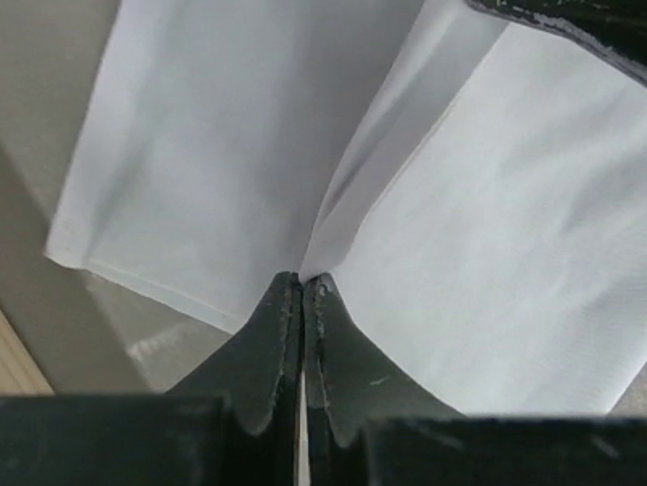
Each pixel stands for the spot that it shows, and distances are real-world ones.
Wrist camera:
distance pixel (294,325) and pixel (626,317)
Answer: about 115mm
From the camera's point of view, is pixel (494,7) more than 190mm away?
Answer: no
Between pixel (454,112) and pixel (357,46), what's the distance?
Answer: about 30mm
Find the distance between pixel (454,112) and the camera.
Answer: about 161mm
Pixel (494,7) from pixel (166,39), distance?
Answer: about 80mm
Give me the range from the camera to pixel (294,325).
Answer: about 111mm
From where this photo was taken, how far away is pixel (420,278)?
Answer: about 173mm
